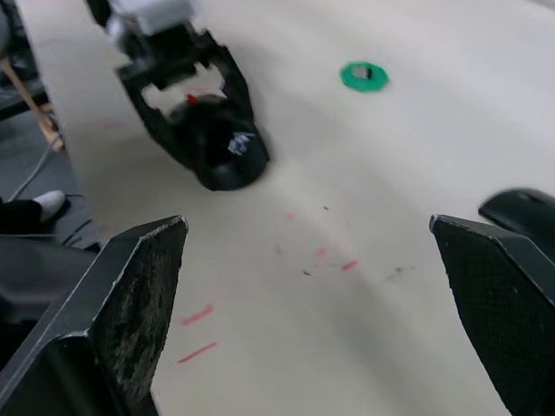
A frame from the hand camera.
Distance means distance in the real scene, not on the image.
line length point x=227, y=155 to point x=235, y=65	8 centimetres.
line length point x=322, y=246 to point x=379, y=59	25 centimetres.
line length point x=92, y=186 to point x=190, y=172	8 centimetres.
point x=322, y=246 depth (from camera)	24 centimetres.
